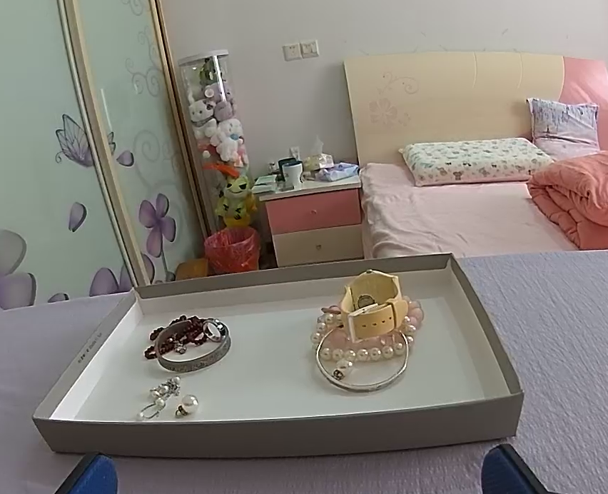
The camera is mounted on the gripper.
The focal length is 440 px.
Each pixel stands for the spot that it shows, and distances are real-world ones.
1. Work out how far the spot at (x=479, y=445) is from the spot at (x=580, y=314).
Approximately 7.3 inches.
2. What's the z-distance of the spot at (x=317, y=386) from the camera?
Approximately 11.8 inches.
3. Tell me the distance from the viewpoint to the spot at (x=380, y=81).
Approximately 81.5 inches.
4. Taking depth into account, what's the distance between the spot at (x=36, y=78) and the spot at (x=467, y=351)?
Approximately 55.3 inches.
